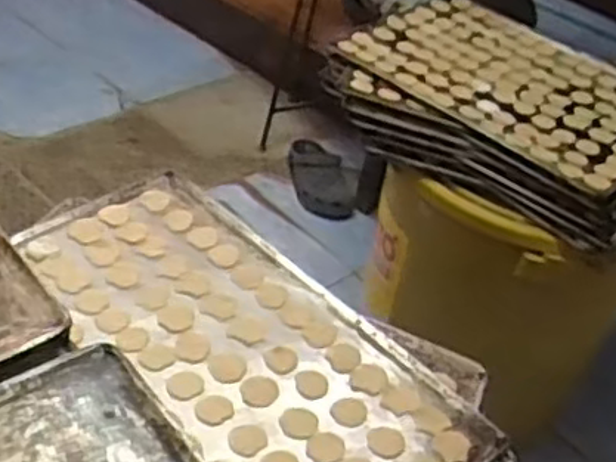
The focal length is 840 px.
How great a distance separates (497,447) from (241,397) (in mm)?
215

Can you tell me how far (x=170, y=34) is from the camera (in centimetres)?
258.9

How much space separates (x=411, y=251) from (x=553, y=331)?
229 millimetres

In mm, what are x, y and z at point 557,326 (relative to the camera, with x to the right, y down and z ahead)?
(354, 138, 1232)

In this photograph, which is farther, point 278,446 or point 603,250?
point 603,250

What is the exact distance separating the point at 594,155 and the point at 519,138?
98 millimetres

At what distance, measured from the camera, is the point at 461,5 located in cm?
146.1

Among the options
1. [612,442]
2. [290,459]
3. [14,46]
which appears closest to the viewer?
[290,459]

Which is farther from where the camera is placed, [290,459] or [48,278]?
[48,278]

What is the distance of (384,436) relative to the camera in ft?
2.29

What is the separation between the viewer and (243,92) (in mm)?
2456

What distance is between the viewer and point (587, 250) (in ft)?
3.60

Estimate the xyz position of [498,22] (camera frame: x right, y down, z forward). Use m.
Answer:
(0.308, -0.338, 1.423)

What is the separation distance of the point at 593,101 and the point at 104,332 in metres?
0.84

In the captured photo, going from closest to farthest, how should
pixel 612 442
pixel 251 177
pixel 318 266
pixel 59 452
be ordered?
pixel 59 452, pixel 612 442, pixel 318 266, pixel 251 177

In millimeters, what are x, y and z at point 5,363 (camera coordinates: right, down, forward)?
(-179, 79, 482)

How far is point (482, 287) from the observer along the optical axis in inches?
47.65

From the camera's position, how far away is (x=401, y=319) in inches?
52.51

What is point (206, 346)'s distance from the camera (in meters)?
0.74

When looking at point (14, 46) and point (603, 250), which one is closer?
point (603, 250)

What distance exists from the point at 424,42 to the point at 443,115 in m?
0.21

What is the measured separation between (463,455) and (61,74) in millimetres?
2066

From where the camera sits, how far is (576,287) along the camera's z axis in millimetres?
1158
